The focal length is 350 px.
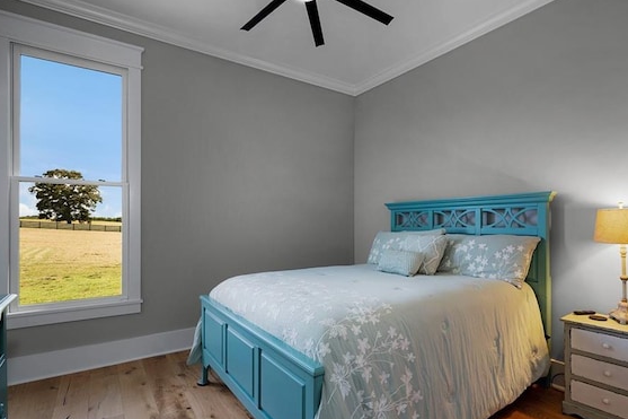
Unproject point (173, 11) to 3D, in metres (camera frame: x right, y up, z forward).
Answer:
(-1.20, 1.69, 3.07)

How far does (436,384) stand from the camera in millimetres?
1681

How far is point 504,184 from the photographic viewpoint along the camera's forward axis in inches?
117

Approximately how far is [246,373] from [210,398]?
62 cm

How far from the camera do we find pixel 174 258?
134 inches

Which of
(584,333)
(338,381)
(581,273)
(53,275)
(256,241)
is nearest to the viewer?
(338,381)

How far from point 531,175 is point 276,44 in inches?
107

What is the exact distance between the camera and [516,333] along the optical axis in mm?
2186

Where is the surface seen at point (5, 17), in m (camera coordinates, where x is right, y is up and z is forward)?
(-2.34, 1.45, 2.77)

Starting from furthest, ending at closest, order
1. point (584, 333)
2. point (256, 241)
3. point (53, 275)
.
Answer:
point (256, 241) > point (53, 275) > point (584, 333)

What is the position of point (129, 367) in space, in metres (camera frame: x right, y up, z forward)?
(-1.56, -1.34, 2.97)

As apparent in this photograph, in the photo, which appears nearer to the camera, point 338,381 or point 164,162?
point 338,381

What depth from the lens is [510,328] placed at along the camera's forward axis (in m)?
2.15

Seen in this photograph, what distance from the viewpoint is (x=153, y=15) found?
3136 mm

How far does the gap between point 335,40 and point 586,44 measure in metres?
2.10

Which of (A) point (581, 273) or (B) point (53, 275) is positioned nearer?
(A) point (581, 273)

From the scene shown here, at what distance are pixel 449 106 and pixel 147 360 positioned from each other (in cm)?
374

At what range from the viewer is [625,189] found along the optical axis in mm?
2255

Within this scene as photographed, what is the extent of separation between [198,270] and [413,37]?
313 centimetres

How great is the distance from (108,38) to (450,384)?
3742 millimetres

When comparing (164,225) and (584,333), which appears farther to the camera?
(164,225)

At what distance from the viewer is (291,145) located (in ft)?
13.6

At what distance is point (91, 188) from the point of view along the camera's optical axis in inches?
123
